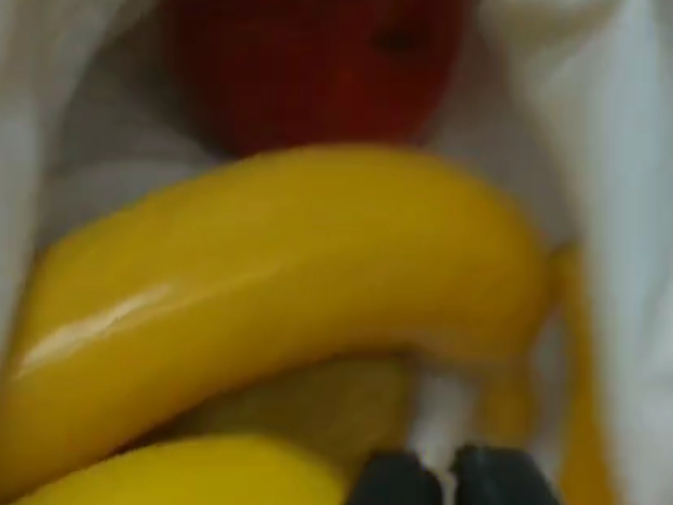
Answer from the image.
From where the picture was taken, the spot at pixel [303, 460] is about 25 centimeters away.
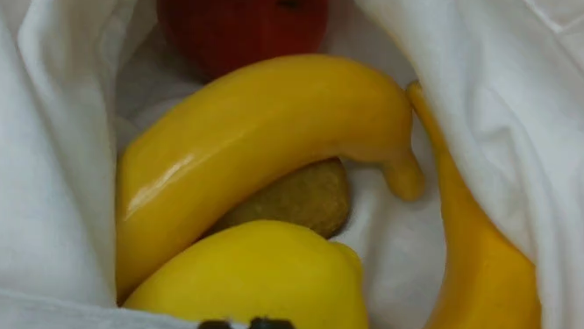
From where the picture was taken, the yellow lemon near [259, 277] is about 22 centimeters away.
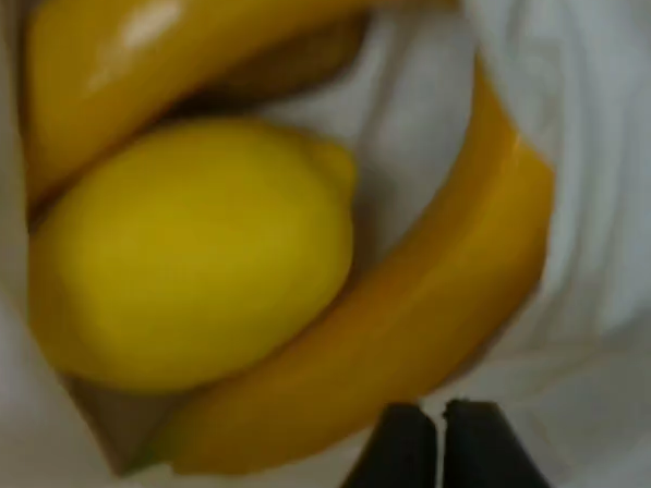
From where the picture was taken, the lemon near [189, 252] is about 22 centimeters away.
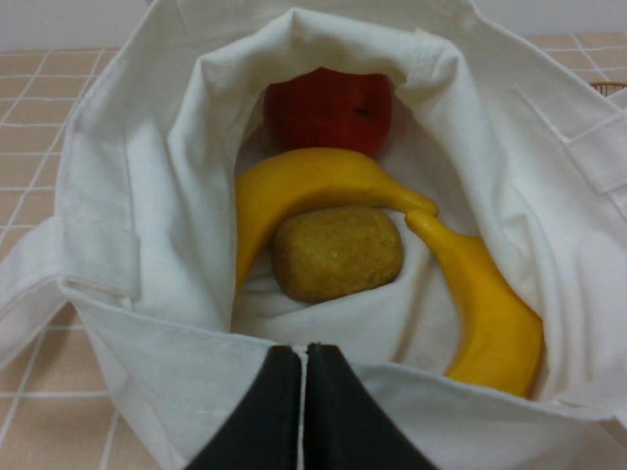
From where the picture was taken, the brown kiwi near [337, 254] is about 29 centimeters away.
